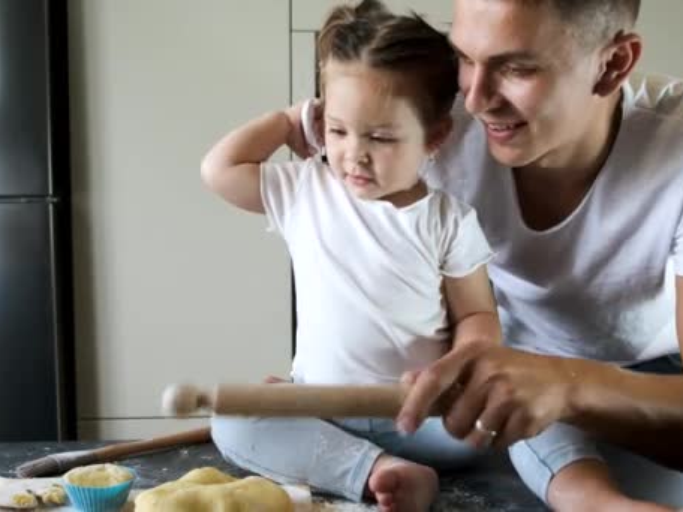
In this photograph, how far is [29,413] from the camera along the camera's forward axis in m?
2.06

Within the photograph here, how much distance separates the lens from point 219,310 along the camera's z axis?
211 centimetres

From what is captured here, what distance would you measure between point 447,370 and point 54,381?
146cm

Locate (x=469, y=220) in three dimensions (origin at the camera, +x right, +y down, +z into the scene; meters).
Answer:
(0.17, -0.05, 1.22)

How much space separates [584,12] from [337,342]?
54 centimetres

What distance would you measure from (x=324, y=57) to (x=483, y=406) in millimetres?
583

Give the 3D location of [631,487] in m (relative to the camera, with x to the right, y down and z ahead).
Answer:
(0.37, 0.29, 1.14)

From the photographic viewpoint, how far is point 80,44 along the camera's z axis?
2.06 meters

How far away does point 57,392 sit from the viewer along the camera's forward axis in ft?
6.72

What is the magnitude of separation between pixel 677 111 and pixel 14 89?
146 centimetres

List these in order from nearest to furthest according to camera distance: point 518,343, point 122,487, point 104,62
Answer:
point 122,487, point 518,343, point 104,62

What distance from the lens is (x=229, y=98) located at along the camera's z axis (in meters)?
2.08

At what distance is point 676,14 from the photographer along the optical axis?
85.8 inches

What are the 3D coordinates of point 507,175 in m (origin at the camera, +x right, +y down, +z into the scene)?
(0.23, -0.11, 1.25)

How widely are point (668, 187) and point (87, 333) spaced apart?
141cm

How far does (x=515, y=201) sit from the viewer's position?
1247 millimetres

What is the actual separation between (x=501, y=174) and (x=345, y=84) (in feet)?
0.87

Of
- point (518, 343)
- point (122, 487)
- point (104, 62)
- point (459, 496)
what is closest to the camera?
point (122, 487)

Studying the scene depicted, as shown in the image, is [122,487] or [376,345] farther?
[376,345]

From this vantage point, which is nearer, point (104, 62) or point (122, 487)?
point (122, 487)

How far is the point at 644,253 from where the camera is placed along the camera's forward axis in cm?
121

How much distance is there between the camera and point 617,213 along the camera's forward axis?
3.91 feet

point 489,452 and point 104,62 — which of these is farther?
point 104,62
